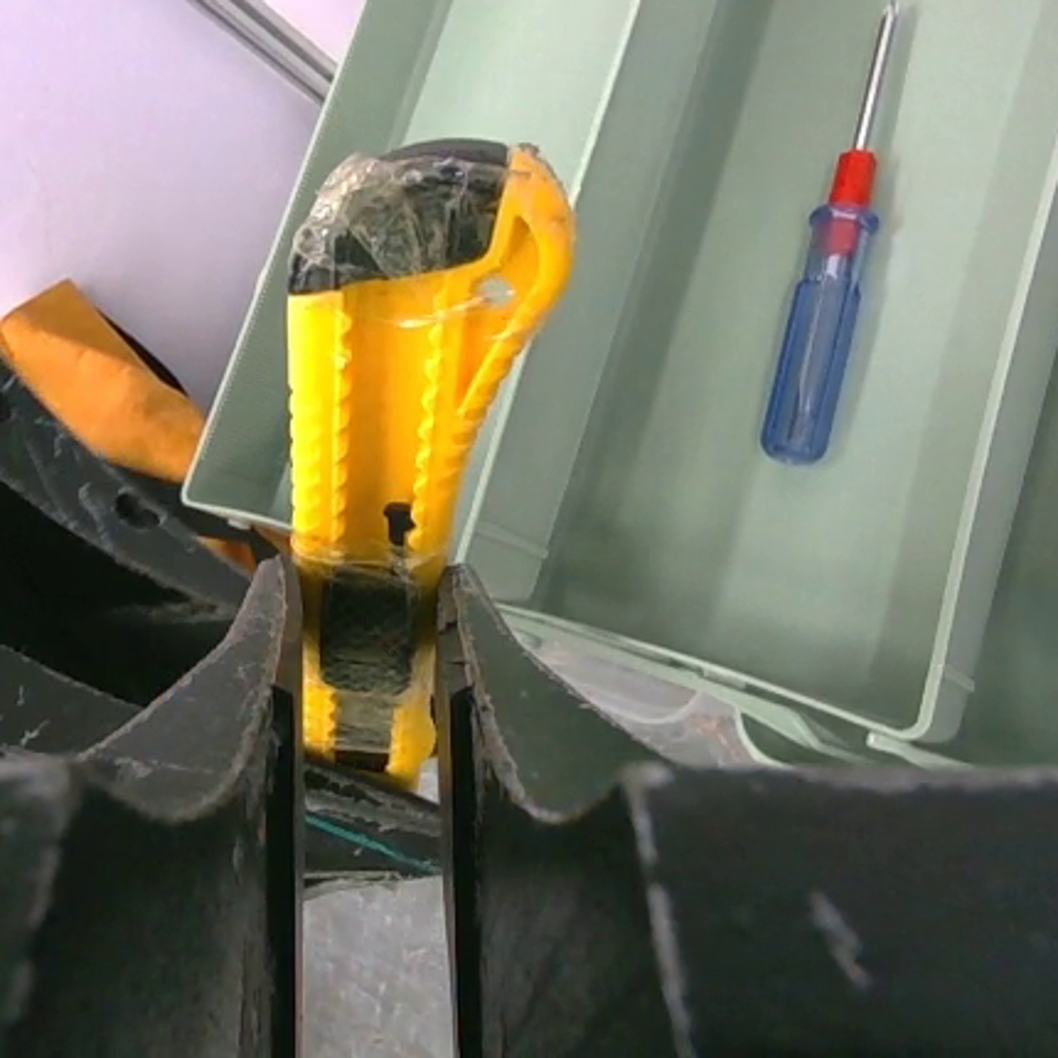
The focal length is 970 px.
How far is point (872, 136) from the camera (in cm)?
37.0
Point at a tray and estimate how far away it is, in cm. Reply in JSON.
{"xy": [643, 441], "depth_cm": 39.7}
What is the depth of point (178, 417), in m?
0.671
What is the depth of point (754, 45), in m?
0.419
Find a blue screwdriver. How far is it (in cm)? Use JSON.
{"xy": [810, 345], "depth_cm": 34.3}
